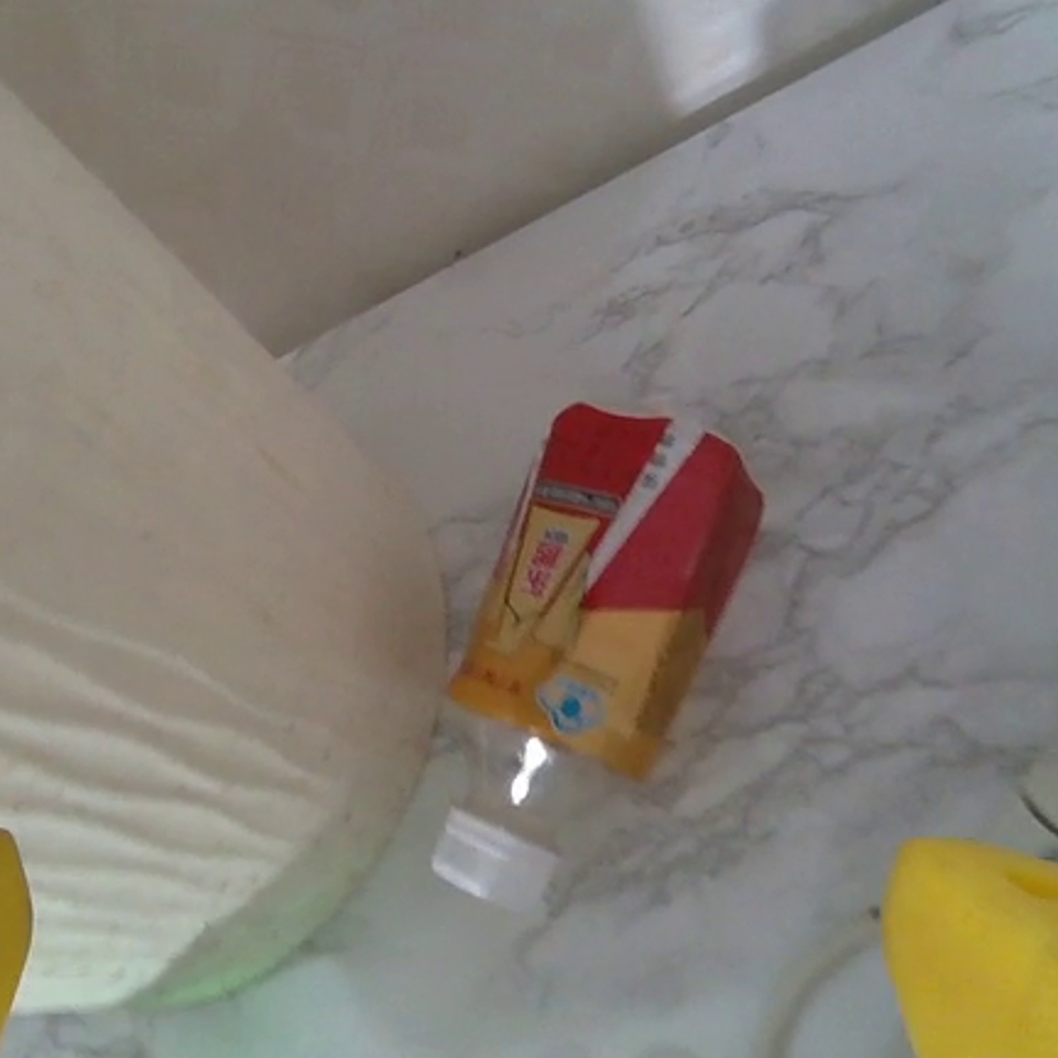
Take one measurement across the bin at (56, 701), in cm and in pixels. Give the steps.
Real size ≈ 22.5 cm
Endpoints: (56, 140), (56, 1010)
Size in pixels = 1010 - 140 = 870 px
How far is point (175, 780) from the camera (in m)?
0.227
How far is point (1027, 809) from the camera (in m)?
0.215
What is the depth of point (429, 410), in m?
0.381
